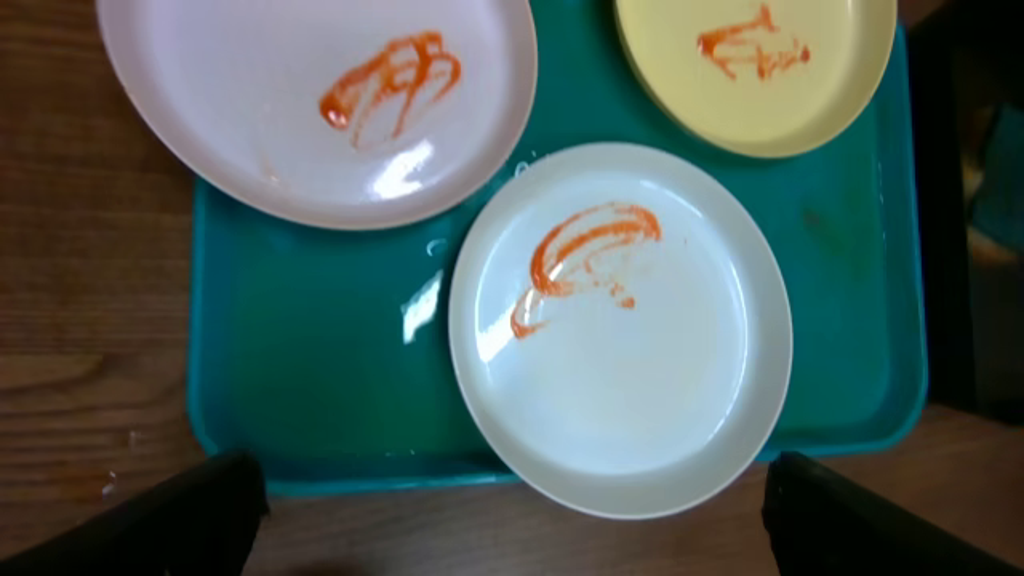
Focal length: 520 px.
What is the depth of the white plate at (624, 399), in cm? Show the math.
Real size ≈ 19.0 cm
Opposite edges: (620, 144), (620, 517)
Size in the image = 517 − 144 = 373 px
Depth = focal length × real size / size in the image = 520 × 19.0 / 373 = 26.5 cm
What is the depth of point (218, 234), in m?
0.238
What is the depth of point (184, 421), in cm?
23.1
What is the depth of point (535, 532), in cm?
26.5
